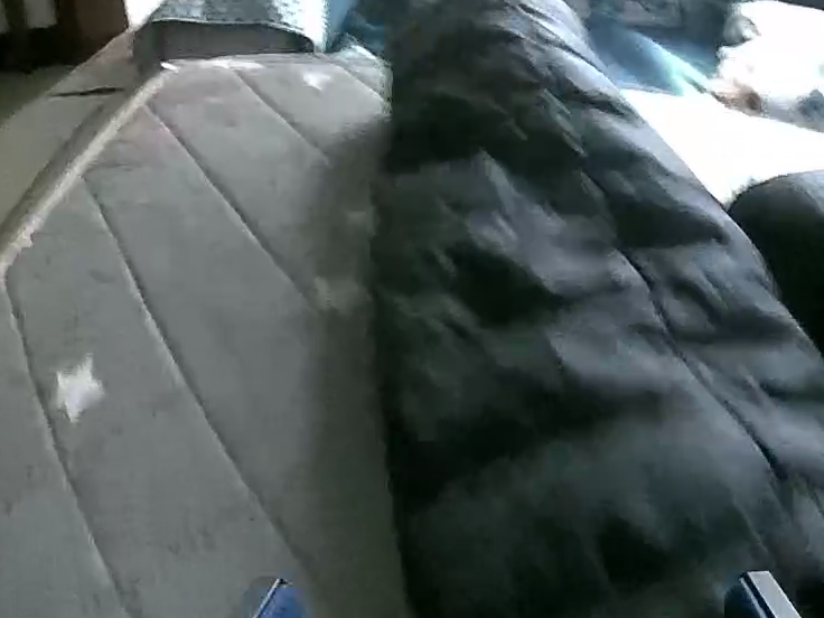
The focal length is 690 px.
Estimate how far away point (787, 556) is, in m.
0.14
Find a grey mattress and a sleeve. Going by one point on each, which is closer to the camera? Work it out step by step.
Grey mattress: at (61, 404), depth ≈ 20.5 cm
Sleeve: at (567, 291), depth ≈ 18.4 cm
Comparison: 18.4 < 20.5
Closer: sleeve
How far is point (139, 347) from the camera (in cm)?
22.4
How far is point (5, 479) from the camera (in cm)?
18.5
